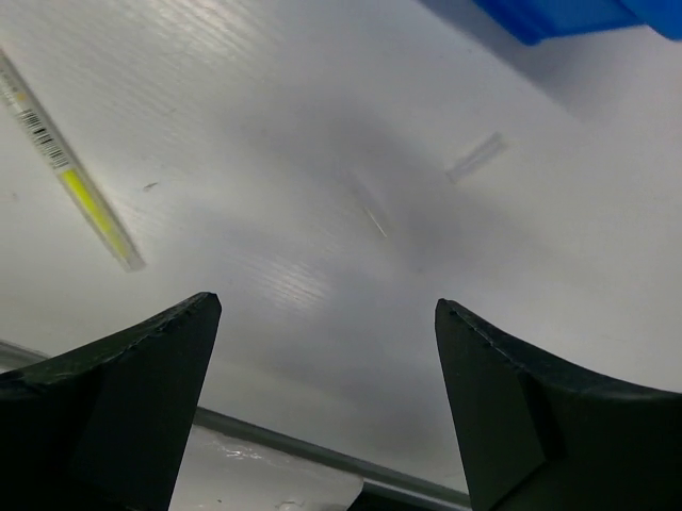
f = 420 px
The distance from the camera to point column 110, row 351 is 9.0 cm.
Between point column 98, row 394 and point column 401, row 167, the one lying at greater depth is point column 401, row 167.
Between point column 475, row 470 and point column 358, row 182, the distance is 14.4 cm.
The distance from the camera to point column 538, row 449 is 7.1 cm.
